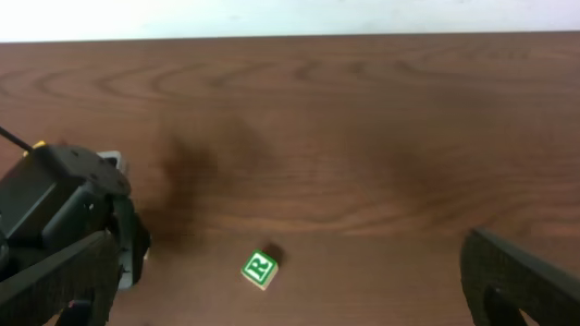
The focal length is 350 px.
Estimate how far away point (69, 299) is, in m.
0.079
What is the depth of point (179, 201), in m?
0.470
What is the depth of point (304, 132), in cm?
51.8
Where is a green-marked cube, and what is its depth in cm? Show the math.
Location: (259, 270)
Edge pixels: (251, 282), (269, 256)
Size in pixels = sqrt((269 - 251)^2 + (282 - 256)^2) = 32 px
Real size ≈ 3.3 cm
Distance from the camera = focal length * real size / size in pixels = 350 * 3.3 / 32 = 36.1 cm
